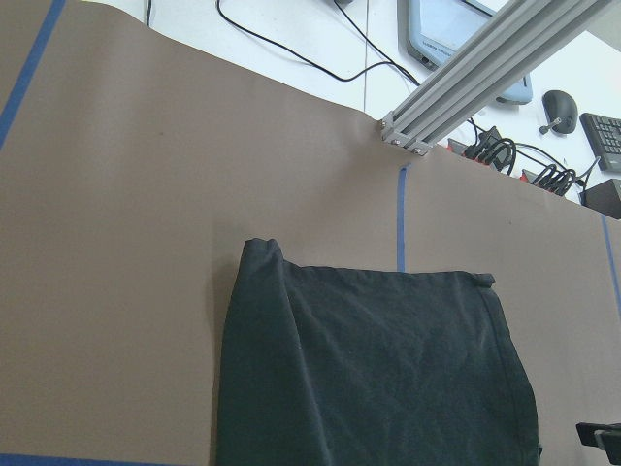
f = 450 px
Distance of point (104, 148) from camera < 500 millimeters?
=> yep
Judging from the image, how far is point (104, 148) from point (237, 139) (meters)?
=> 0.127 meters
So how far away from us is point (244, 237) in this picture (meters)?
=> 0.432 meters
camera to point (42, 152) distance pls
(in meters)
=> 0.374 meters
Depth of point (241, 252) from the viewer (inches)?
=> 16.8 inches
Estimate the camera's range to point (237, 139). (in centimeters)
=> 46.5 centimeters
